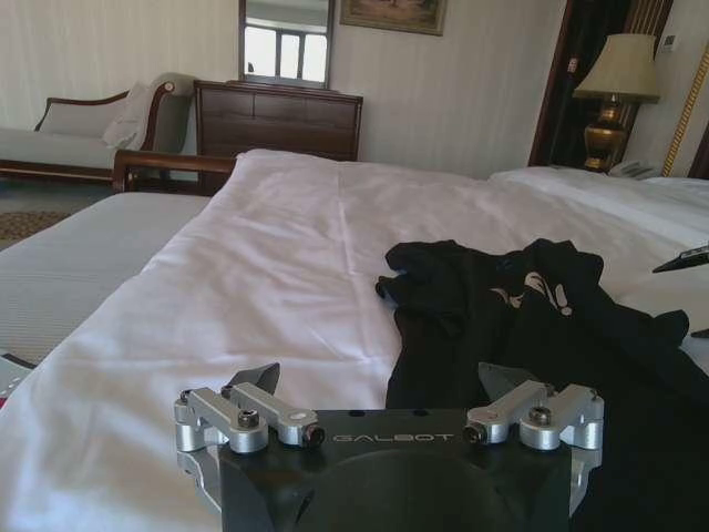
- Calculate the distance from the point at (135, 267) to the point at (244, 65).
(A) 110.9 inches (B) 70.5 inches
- A
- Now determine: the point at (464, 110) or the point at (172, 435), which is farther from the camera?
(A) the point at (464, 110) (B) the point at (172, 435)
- A
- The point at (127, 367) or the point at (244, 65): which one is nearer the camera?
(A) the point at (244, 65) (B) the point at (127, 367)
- B
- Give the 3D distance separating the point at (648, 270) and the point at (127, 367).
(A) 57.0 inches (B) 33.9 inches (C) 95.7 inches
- B
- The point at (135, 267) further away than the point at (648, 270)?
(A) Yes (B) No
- A
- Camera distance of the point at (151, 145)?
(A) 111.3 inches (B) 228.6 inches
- A
